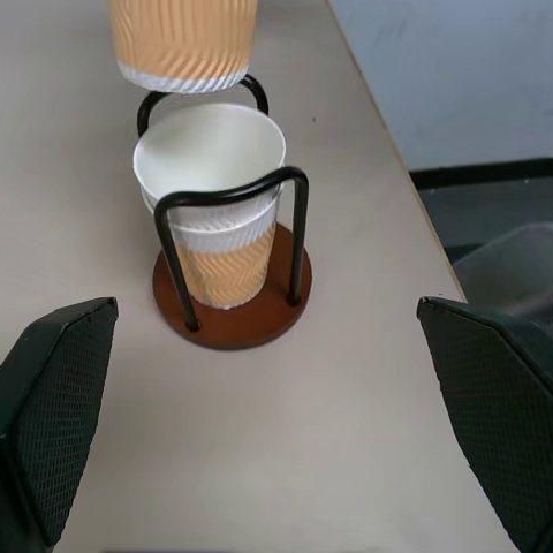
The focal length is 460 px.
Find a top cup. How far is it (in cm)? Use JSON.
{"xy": [186, 46], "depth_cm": 16.1}
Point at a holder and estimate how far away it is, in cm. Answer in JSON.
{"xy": [249, 325], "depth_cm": 27.0}
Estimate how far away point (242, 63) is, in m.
0.177
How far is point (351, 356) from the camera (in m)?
0.267
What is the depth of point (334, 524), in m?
0.222
